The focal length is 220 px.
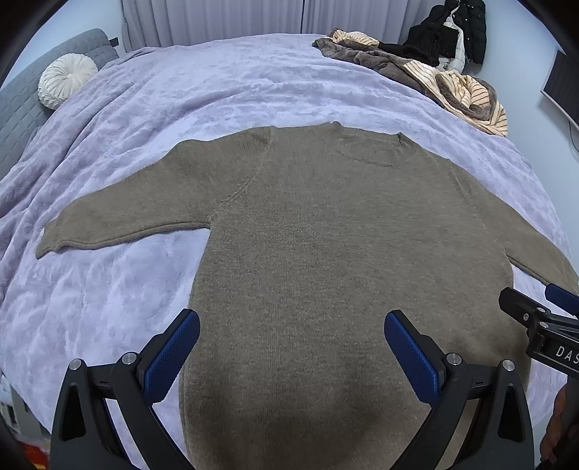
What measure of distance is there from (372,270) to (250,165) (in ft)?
0.680

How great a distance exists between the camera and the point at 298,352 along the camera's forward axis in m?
0.175

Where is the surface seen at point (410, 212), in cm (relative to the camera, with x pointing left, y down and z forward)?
(-15.4, -4.6, 25.9)

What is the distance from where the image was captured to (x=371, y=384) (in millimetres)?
156

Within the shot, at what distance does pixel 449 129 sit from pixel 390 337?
1.736ft

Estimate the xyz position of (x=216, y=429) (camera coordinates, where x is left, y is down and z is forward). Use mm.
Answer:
(63, 153, 133)

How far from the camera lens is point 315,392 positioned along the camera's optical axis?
0.514ft

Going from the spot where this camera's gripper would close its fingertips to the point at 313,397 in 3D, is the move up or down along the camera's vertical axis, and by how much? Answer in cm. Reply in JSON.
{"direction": "down", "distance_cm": 9.0}

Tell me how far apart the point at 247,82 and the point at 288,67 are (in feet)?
0.446

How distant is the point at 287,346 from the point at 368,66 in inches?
31.26

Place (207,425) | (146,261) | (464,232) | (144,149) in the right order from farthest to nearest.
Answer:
(144,149)
(464,232)
(146,261)
(207,425)

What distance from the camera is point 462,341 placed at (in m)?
0.169

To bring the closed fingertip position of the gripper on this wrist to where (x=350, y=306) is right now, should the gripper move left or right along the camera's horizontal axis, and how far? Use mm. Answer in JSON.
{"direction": "right", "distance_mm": 54}

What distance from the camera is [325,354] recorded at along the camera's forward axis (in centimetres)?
17.3

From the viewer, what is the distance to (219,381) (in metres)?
0.158

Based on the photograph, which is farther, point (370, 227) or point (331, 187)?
point (331, 187)

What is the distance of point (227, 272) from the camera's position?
0.703 ft

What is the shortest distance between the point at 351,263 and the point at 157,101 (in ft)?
2.039

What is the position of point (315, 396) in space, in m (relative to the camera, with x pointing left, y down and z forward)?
(-0.019, 0.124, 0.155)

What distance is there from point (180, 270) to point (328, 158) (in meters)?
0.244

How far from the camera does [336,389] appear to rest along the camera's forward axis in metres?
0.157

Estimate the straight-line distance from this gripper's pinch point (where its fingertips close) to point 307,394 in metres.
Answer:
0.092

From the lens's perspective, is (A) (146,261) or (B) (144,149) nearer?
(A) (146,261)

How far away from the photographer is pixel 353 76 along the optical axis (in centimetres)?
46.0

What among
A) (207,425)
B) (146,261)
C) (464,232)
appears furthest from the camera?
(464,232)

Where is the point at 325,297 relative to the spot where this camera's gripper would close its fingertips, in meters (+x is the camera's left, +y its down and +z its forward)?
(-0.032, 0.012, 0.071)
